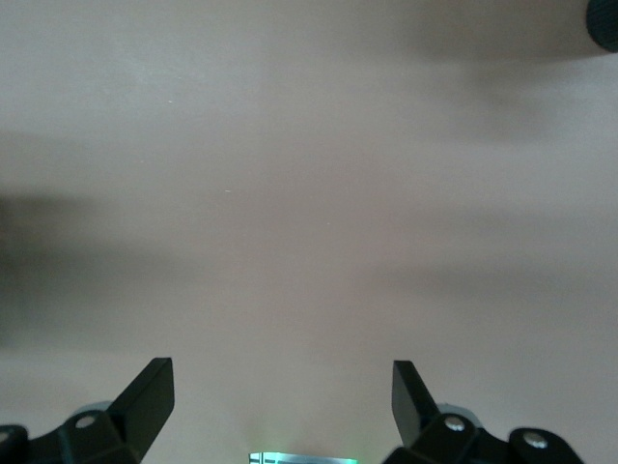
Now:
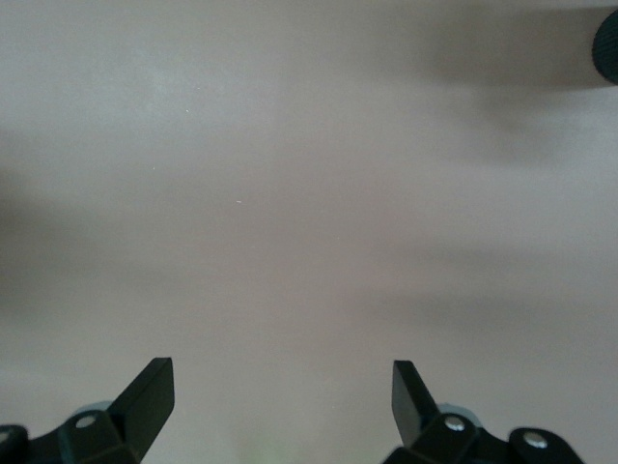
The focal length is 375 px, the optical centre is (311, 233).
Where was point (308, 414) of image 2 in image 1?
[308, 394]
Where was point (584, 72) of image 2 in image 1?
[578, 40]
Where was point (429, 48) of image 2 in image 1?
[413, 24]
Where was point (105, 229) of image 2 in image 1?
[99, 224]
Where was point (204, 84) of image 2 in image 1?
[185, 73]
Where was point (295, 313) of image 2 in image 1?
[291, 299]
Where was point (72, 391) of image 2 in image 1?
[82, 379]
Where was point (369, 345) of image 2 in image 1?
[364, 327]
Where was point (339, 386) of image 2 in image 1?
[337, 367]
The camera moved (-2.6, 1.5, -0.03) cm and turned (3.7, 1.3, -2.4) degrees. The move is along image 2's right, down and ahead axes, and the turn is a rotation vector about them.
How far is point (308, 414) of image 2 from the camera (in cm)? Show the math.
Match in image 1: (308, 394)
Lens distortion: small
Without the rotation = (308, 394) rotated by (-3.7, -1.3, 2.4) degrees = (292, 423)
Shift in x = 292 - 308 = -16 px
Pixels from centre = 292 - 311 = -19 px
Depth = (focal length × move right - pixels from centre × move ahead) / shift = (375 × (-2.6) - (-19) × (-0.03)) / (-16) = (-975 - 0.57) / (-16) = -975.57 / (-16) = 61.0 cm
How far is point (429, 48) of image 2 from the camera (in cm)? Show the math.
Match in image 1: (413, 24)
Lens distortion: small
Without the rotation = (413, 24) rotated by (-3.7, -1.3, 2.4) degrees = (409, 60)
Shift in x = 409 - 429 = -20 px
Pixels from centre = 409 - 311 = 98 px
Depth = (focal length × move right - pixels from centre × move ahead) / shift = (375 × (-2.6) - 98 × (-0.03)) / (-20) = (-975 - (-2.94)) / (-20) = -972.06 / (-20) = 48.6 cm
